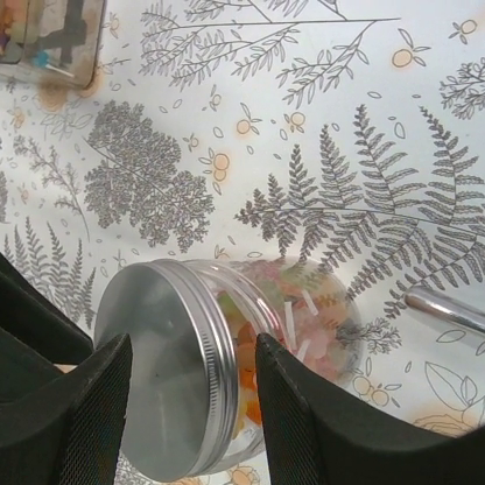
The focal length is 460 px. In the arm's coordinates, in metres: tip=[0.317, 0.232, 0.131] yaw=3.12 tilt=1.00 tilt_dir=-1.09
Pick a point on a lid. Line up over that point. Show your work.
Lid: pixel (157, 302)
Spot straight below the gripper: (192, 343)
Gap right in the image ≈ -0.017 m
Gap up in the image ≈ 0.013 m
Image right, in the arm's axes = (cos(yaw), sin(yaw)) = (cos(3.12), sin(3.12)) = (-1.000, 0.022)
Image up, in the arm's axes = (-sin(yaw), cos(yaw)) = (-0.022, -1.000)
Move = gap right · image right + gap up · image up = -0.017 · (-1.000, 0.022) + 0.013 · (-0.022, -1.000) = (0.017, -0.013) m
Target = tip + move = (0.317, 0.232) + (0.017, -0.013) = (0.334, 0.219) m
Length of the move = √(0.017² + (-0.013)²) = 0.021 m
Lined up before the move (within 0.02 m)? 0.021 ≥ 0.02, so no
